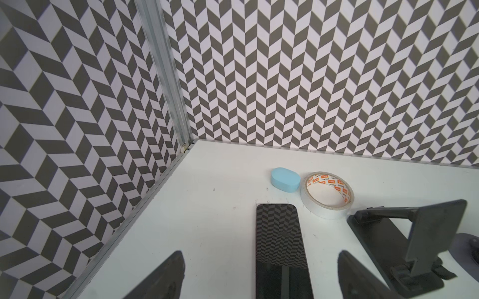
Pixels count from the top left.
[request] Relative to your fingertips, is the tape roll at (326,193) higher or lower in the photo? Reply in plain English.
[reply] The tape roll at (326,193) is higher in the photo.
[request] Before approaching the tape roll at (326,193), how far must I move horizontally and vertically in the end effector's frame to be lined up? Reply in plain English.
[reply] Aligning the claw with the tape roll at (326,193) in the gripper frame takes 14.1 cm right and 11.4 cm down.
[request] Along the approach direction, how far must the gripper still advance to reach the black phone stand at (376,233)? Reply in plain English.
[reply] Roughly 12.9 cm.
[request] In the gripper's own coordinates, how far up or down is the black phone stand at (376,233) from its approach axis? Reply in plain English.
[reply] It's 12.5 cm down.
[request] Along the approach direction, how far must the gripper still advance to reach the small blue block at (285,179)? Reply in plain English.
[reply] Roughly 22.1 cm.
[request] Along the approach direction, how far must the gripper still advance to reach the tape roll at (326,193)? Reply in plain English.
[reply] Roughly 21.3 cm.
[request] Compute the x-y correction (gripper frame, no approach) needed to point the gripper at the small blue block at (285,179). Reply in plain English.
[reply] Move the gripper 5.8 cm right and 8.7 cm down.
